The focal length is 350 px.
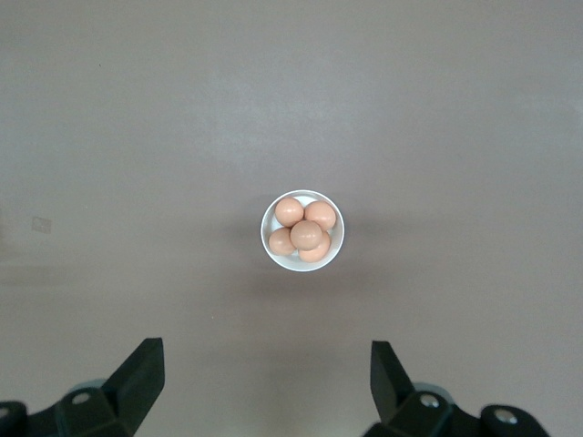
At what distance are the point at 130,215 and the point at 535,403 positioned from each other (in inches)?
29.55

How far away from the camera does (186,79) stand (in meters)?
0.517

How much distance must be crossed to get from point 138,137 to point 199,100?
10.8 centimetres

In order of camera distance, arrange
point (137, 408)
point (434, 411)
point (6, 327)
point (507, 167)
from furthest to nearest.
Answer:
point (6, 327), point (507, 167), point (137, 408), point (434, 411)

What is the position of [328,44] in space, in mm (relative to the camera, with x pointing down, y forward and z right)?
(-256, 511, 50)

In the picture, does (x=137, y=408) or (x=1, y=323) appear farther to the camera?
(x=1, y=323)

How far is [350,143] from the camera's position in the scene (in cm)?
53.4

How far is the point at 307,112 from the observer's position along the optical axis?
527mm

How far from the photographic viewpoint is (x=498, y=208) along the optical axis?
1.811 ft

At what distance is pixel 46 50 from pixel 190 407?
1.991ft

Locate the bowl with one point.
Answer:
(301, 229)

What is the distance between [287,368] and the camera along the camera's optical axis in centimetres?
59.3

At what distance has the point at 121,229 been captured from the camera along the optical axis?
0.553 meters

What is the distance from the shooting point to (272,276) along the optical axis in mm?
567

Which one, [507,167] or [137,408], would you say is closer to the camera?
[137,408]

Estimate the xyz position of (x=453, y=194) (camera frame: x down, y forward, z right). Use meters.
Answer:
(-0.040, 0.548, 0.249)

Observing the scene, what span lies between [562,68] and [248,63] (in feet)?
1.528

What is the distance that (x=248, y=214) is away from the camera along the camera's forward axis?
55.1 cm
